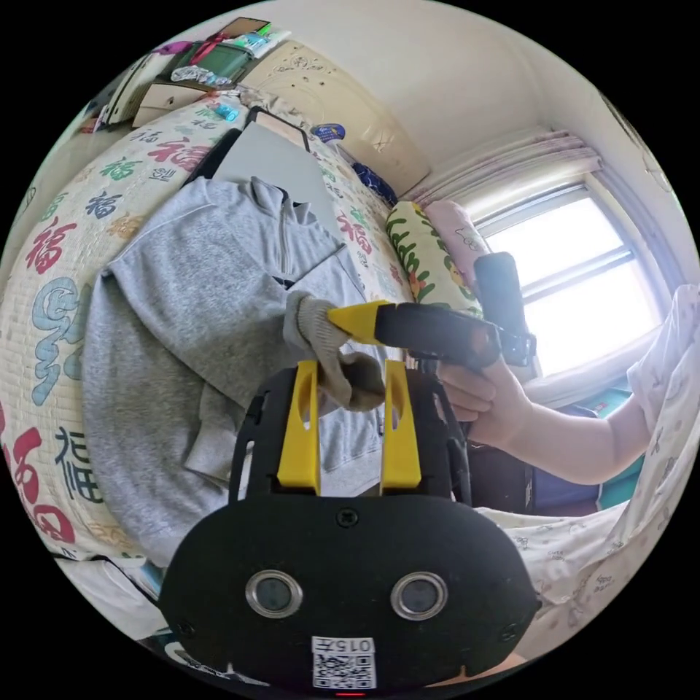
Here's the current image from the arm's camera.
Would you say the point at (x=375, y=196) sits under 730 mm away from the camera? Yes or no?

No.

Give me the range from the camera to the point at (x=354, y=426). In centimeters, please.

49 cm, roughly.

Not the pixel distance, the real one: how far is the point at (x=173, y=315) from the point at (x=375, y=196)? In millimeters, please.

I get 2244 mm.

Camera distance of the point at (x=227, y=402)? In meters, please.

Depth: 0.29 m.

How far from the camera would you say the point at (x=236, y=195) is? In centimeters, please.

Depth: 41 cm.

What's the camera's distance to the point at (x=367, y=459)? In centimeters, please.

About 48 cm from the camera.

